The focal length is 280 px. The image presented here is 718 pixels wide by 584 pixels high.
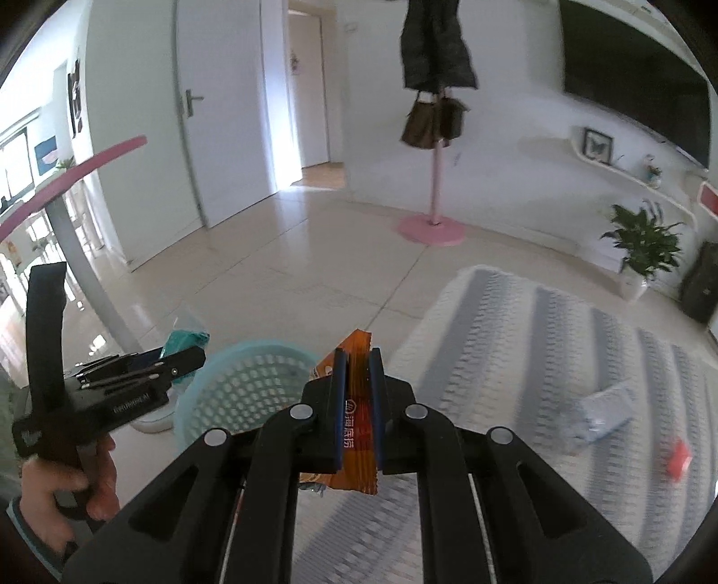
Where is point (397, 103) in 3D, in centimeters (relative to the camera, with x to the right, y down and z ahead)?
(23.0, -111.8, 135.0)

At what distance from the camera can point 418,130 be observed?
3.657 ft

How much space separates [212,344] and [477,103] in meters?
1.698

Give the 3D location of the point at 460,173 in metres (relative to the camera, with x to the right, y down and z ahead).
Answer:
(0.596, -0.695, 1.433)

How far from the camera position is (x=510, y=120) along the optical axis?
1.099 metres

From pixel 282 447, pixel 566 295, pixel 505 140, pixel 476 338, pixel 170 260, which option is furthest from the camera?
pixel 170 260

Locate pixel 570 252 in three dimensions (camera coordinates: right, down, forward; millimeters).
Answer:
(1263, -237, 1282)

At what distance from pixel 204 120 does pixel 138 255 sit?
3.286ft

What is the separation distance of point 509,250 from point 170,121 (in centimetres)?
222.7

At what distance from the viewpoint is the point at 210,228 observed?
1748 millimetres

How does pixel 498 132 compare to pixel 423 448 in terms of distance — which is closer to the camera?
pixel 423 448

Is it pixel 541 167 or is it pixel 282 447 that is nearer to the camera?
pixel 282 447

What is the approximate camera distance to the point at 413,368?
1.068 ft

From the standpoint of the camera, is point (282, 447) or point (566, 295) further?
point (566, 295)

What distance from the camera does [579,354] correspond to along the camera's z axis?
0.309m

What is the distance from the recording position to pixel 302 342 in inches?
35.48

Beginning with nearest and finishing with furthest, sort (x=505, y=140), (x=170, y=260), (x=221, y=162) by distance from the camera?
(x=505, y=140) → (x=170, y=260) → (x=221, y=162)

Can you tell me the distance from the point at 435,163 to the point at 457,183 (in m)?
0.294

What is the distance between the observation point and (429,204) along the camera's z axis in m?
1.635

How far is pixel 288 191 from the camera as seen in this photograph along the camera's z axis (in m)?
2.296

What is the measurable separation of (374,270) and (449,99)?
0.907 m

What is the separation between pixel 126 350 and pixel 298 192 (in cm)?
192.1

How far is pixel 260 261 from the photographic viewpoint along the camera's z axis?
1336 millimetres
